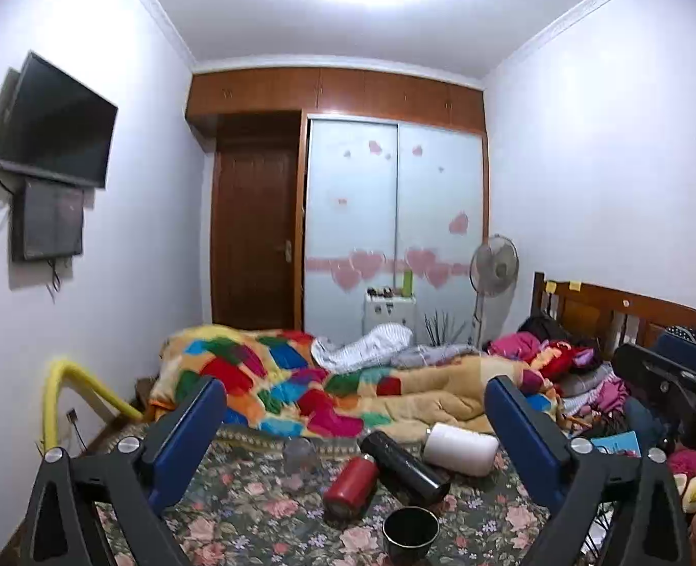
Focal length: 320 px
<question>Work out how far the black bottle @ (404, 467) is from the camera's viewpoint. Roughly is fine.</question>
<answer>0.45 m or so.</answer>
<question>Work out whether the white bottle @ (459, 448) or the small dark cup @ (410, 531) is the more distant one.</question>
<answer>The white bottle is deeper.</answer>
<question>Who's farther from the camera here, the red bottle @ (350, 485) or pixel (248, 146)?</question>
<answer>That's pixel (248, 146).</answer>
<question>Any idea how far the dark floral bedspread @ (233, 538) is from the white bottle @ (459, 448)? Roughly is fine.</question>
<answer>My estimate is 0.41 m.</answer>
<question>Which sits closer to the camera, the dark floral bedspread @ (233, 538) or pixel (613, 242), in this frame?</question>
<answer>The dark floral bedspread @ (233, 538), by the look of it.</answer>
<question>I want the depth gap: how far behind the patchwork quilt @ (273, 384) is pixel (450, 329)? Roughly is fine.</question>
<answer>Roughly 1.41 m.</answer>
